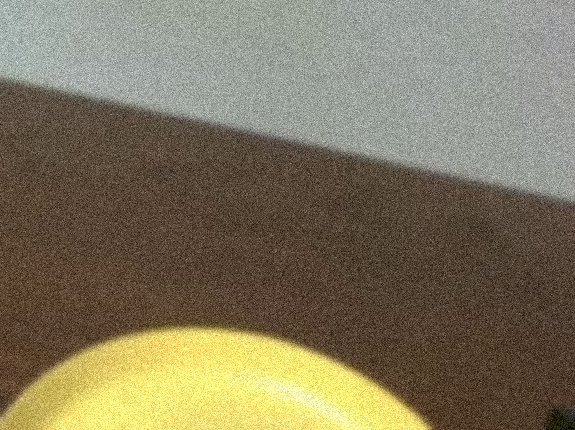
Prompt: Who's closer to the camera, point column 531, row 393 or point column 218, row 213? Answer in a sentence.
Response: It's point column 531, row 393.

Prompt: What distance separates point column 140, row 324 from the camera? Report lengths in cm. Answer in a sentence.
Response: The camera is 38.8 cm from point column 140, row 324.

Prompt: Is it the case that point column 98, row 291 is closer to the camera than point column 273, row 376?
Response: no

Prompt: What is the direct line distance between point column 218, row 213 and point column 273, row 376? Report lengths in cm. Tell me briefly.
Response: Around 18.3 cm.

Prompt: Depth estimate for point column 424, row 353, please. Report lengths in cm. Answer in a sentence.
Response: That's 42.7 cm.

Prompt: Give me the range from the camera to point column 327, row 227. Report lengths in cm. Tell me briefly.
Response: Roughly 52.2 cm from the viewpoint.

